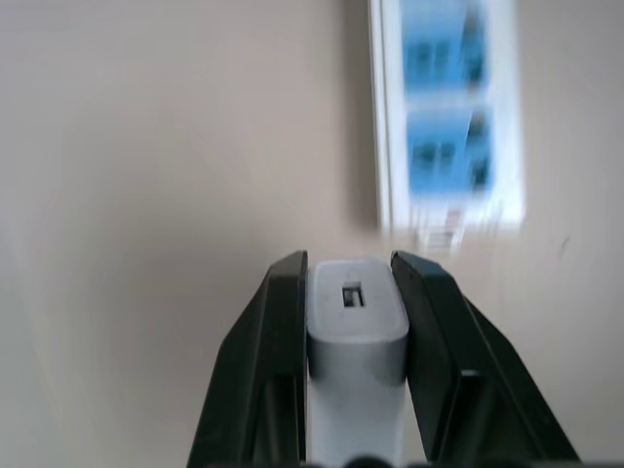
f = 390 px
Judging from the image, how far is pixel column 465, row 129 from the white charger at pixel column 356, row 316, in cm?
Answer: roughly 10 cm
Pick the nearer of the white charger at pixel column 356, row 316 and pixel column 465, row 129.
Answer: the white charger at pixel column 356, row 316
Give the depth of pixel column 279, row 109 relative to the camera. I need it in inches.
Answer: roughly 8 in
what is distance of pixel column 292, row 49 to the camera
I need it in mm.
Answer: roughly 191 mm
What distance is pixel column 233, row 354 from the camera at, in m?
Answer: roughly 0.07 m
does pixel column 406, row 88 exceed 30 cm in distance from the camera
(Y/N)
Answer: N
